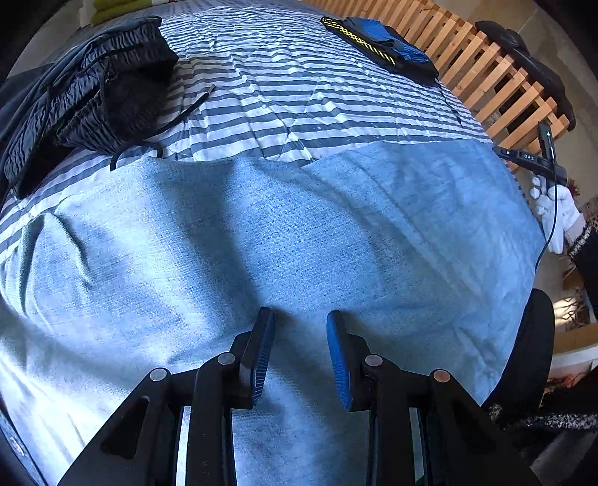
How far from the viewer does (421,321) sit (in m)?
0.129

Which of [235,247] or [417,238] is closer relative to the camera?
[235,247]

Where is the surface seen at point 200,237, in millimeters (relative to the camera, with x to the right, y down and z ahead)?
(-50, -8, 109)

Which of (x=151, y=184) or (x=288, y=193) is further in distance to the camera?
(x=288, y=193)

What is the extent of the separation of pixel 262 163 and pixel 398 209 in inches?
4.00

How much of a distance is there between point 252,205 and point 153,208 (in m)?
0.057

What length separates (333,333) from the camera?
0.096m

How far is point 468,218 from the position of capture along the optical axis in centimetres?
19.2

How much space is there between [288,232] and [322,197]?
32 millimetres

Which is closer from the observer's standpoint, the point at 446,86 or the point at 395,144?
the point at 395,144

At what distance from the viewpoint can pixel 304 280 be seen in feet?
0.401

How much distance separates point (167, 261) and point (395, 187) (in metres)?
0.167

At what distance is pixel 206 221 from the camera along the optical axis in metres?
0.115

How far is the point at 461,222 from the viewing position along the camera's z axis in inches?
7.29

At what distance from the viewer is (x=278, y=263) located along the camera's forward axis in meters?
0.123

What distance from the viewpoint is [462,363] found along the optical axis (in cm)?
12.7

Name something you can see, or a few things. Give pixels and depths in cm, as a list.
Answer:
- light-blue denim pants (299,239): 12.7 cm

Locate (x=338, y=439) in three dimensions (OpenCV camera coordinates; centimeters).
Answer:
(2.1, 9.8, 9.1)
